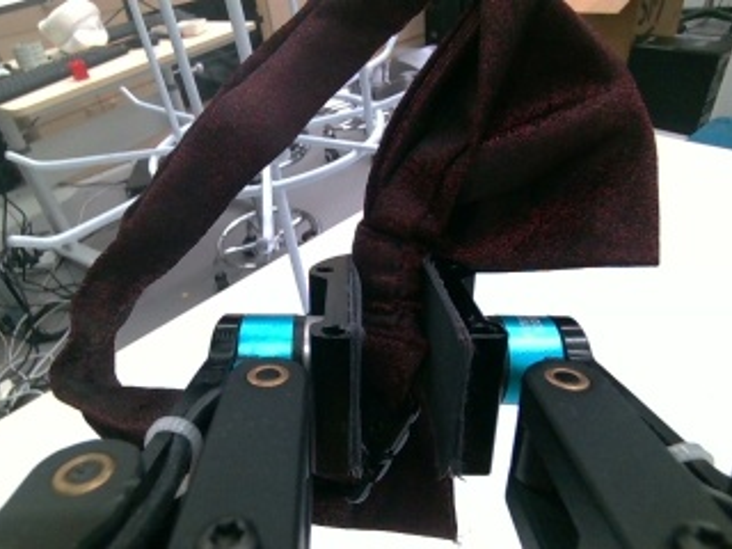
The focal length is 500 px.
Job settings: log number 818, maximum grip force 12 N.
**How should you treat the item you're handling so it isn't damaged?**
Hold it gently and avoid snagging it

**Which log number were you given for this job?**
Log number 818

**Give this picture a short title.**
Holding on in the workshop

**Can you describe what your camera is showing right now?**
A black gripper with bright blue cylindrical parts holds a piece of dark red fabric between its jaws above a white table, with a cluttered room behind.

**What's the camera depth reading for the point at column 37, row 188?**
59.0 inches.

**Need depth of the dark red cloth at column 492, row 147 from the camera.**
3.6 inches.

